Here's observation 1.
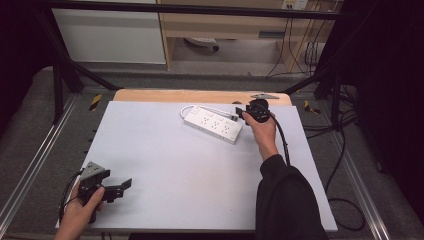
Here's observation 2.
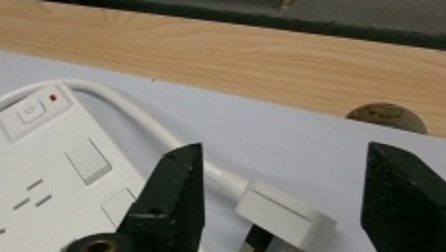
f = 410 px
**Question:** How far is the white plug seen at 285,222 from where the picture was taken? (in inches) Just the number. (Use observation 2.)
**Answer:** 6.0

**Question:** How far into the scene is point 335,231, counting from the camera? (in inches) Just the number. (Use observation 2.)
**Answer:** 7.1

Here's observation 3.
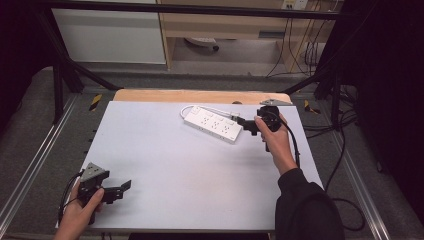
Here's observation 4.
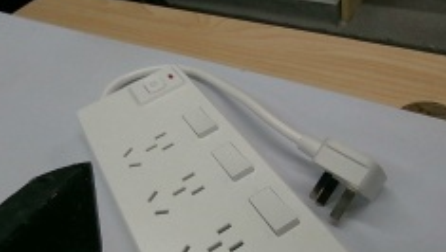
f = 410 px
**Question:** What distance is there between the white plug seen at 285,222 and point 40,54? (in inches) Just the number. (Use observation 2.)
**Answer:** 11.9

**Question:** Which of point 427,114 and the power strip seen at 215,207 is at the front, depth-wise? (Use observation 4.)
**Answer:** power strip seen at 215,207

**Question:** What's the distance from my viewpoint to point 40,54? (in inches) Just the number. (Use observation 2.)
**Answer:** 14.7

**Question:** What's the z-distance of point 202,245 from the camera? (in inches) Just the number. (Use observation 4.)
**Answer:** 8.1

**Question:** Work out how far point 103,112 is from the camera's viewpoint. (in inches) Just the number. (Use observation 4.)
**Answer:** 12.0

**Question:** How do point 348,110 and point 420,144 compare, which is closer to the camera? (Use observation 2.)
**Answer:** point 420,144

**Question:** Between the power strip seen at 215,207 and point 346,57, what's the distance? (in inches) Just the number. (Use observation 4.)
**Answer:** 8.4

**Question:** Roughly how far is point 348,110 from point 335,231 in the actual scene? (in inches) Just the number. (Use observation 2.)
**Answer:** 4.0

